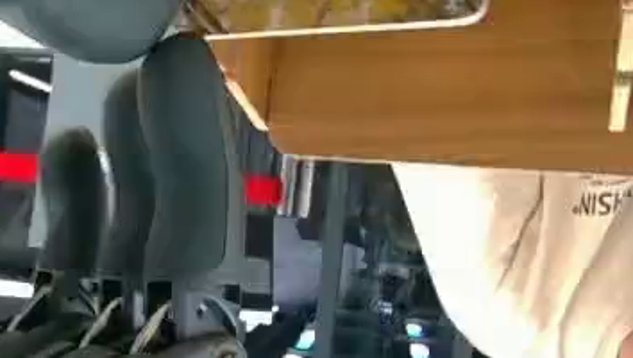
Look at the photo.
Comparing how far point [406, 8] and point [378, 52] are from the camera, the nearer is point [406, 8].
The distance between the lens and point [308, 328] is three hundred sixty-one centimetres.
In this image, the depth of point [372, 63] is roughly twenty-four centimetres.
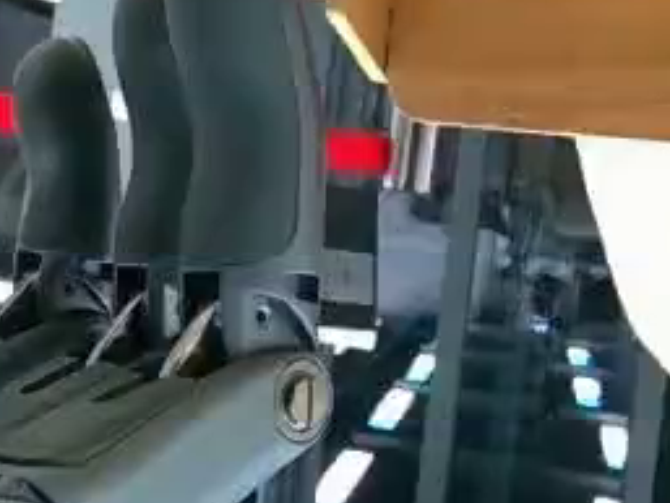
Comparing how far point [379, 387] and the wooden divided box at [668, 69] are from the camera, the nearer is the wooden divided box at [668, 69].
The distance between the lens and point [640, 37] is twenty-two centimetres.
In this image, the depth of point [525, 100] is roughly twenty-three centimetres.
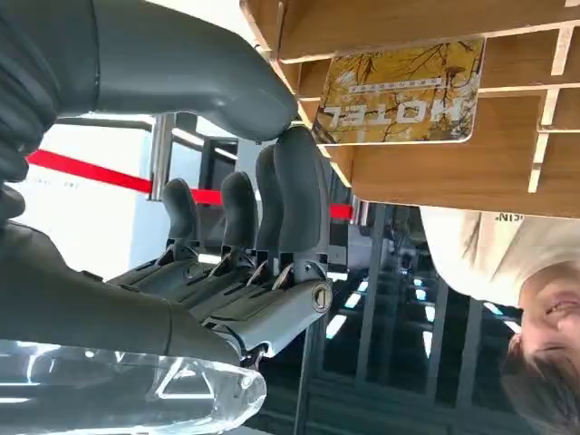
Comparing how far point [327, 385] and point [493, 71] are from the camera, the nearer is point [493, 71].
The distance between the lens and point [553, 126] is fifteen centimetres.
In this image, the depth of point [277, 53] is roughly sixteen centimetres.
